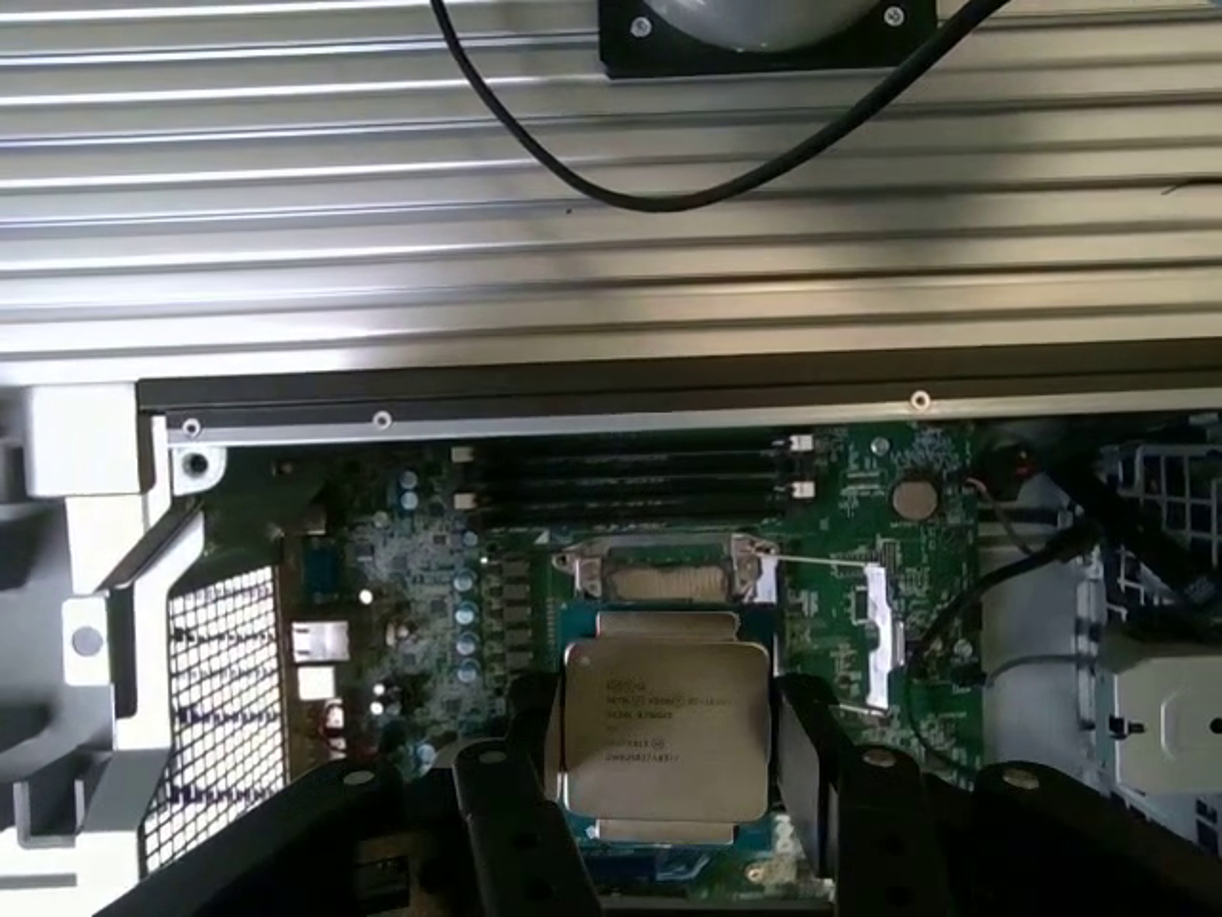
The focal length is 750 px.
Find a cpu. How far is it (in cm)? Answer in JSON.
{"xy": [659, 736], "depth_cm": 13.9}
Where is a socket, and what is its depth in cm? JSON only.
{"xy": [659, 572], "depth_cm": 34.1}
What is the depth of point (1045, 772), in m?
0.10
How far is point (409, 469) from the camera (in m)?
0.35
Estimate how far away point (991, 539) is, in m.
0.36
